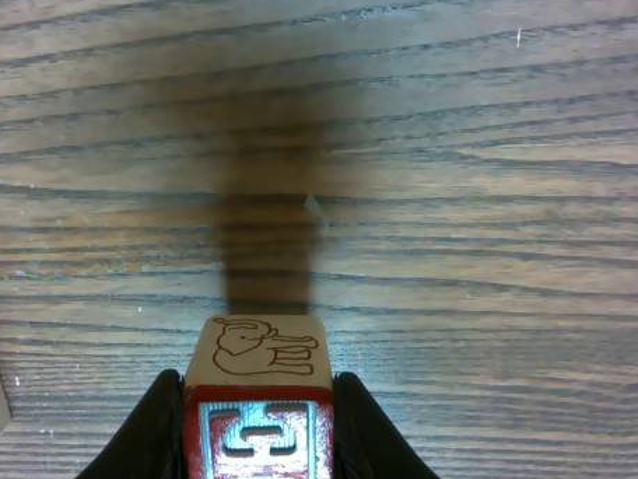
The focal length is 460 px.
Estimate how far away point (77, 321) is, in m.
0.134
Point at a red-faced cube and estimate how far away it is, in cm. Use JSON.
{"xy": [258, 378], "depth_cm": 8.6}
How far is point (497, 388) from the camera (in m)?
0.138
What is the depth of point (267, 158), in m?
0.117
